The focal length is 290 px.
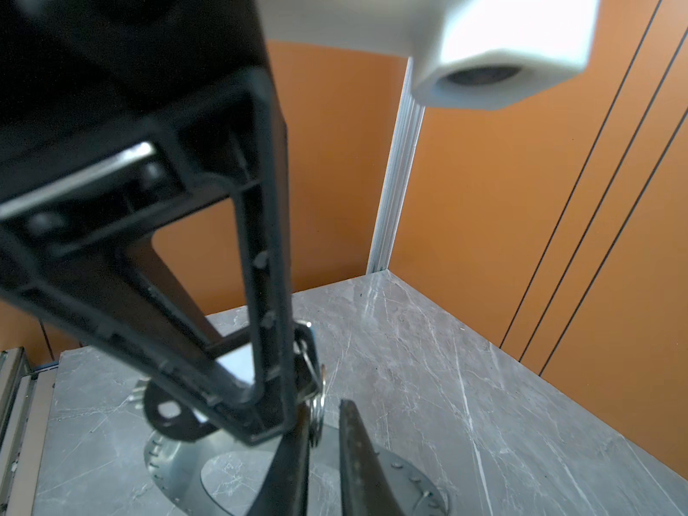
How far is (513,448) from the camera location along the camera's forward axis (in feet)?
1.399

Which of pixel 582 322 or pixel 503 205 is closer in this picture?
pixel 582 322

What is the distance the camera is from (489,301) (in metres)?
0.612

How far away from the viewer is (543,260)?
0.529 m

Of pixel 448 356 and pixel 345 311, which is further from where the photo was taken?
pixel 345 311

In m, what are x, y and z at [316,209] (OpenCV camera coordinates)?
(-0.064, -0.101, 0.632)

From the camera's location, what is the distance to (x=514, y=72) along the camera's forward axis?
0.067 metres

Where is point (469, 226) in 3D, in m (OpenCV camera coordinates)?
(0.259, -0.063, 0.623)

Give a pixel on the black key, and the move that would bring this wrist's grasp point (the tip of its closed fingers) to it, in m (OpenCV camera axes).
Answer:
(160, 418), offset (-0.043, -0.006, -0.018)

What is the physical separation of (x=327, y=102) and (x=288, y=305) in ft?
1.837

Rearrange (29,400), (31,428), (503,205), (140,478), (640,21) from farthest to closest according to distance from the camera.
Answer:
(503,205) > (640,21) > (29,400) > (31,428) > (140,478)

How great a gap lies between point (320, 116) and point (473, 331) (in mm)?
523

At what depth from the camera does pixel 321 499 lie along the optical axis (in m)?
0.327

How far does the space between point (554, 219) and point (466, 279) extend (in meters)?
0.194

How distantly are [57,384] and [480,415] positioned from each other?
606 millimetres

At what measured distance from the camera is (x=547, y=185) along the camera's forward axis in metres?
0.506

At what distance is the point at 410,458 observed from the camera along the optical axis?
38.4cm

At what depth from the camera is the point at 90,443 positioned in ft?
1.060
